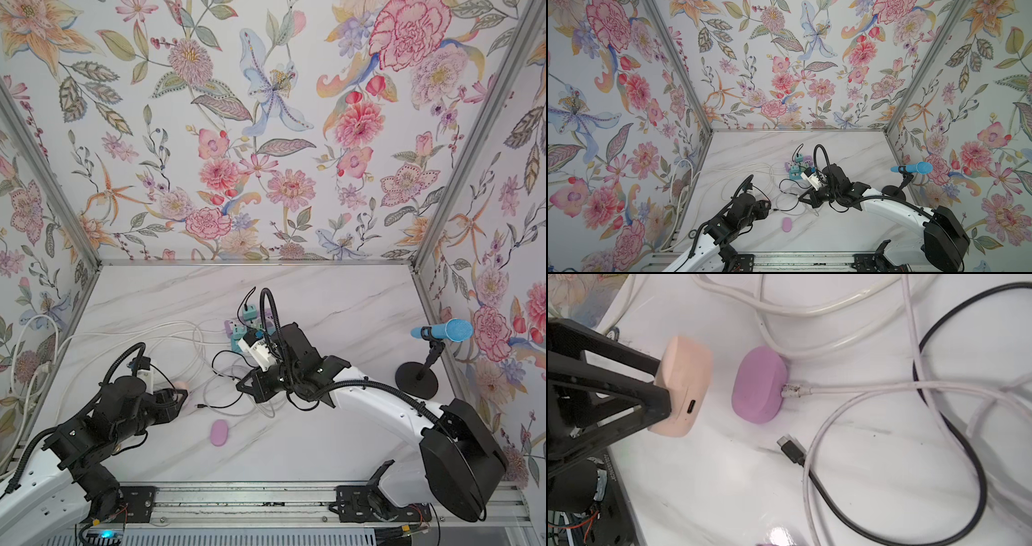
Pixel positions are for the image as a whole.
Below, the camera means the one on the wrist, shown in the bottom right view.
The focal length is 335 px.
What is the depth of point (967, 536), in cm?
18.3
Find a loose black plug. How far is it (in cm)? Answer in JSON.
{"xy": [791, 449], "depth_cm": 25.7}
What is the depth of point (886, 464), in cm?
21.9
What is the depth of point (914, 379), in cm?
21.8
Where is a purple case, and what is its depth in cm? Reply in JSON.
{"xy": [759, 384], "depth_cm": 27.0}
